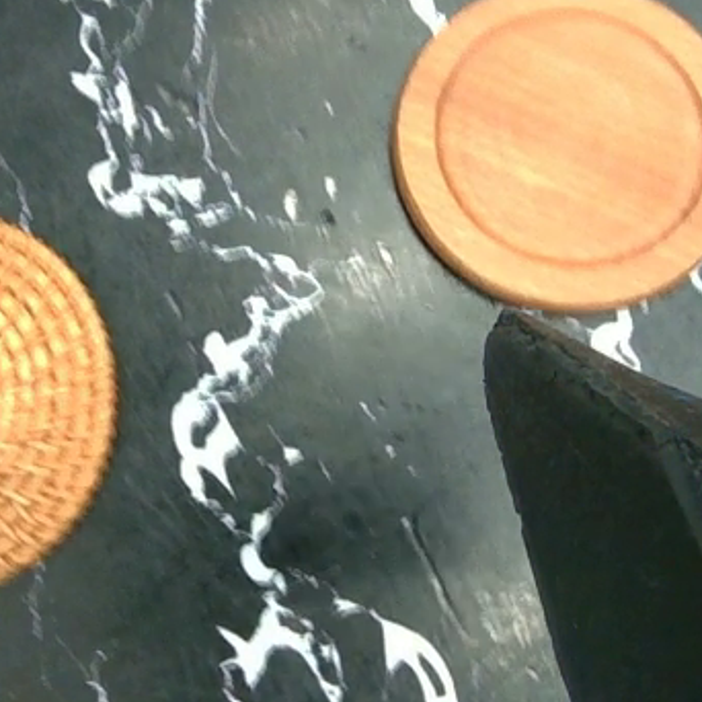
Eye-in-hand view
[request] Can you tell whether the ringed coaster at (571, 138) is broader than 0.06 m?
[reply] Yes.
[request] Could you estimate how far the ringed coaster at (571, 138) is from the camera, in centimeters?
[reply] About 23 cm.
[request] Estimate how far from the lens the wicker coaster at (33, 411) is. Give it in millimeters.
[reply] About 227 mm.
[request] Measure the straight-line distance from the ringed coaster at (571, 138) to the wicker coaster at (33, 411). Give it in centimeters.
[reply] About 16 cm.
